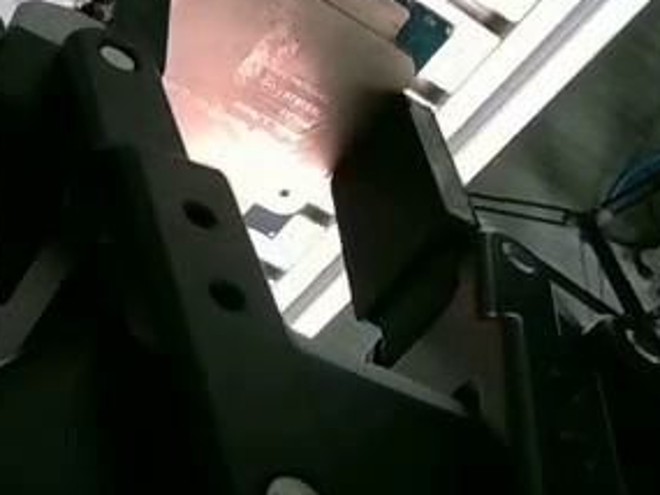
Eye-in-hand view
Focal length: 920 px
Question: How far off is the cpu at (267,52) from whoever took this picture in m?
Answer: around 0.144 m

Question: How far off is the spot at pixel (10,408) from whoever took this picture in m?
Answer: around 0.068 m

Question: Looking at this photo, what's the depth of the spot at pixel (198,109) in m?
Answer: around 0.149 m

